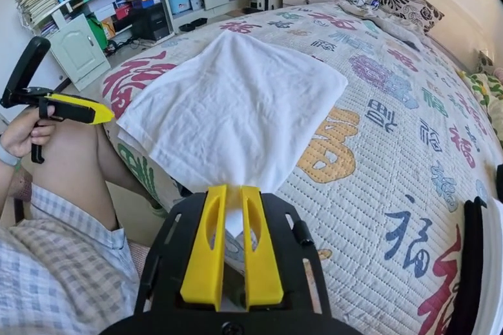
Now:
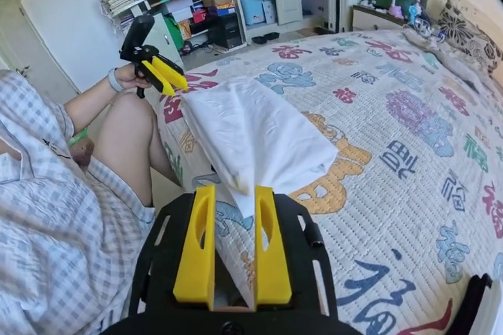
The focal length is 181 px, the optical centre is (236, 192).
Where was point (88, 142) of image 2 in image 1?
[25, 174]
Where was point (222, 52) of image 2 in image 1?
[150, 45]
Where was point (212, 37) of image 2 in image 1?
[137, 31]
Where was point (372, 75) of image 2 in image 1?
[329, 43]
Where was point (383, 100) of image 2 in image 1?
[347, 64]
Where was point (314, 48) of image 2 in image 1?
[263, 23]
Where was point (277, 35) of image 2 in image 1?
[205, 21]
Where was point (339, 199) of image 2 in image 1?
[350, 161]
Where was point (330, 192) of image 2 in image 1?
[339, 156]
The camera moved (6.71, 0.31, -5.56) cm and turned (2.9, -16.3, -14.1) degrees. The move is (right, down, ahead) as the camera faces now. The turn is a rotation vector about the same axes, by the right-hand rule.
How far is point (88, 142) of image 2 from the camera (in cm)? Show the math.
In image 1: (25, 174)
Lens distortion: too large to triangulate
Depth ≈ 101.5 cm
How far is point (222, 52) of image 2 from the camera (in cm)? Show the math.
In image 1: (150, 45)
Lens distortion: too large to triangulate
Depth ≈ 155.1 cm
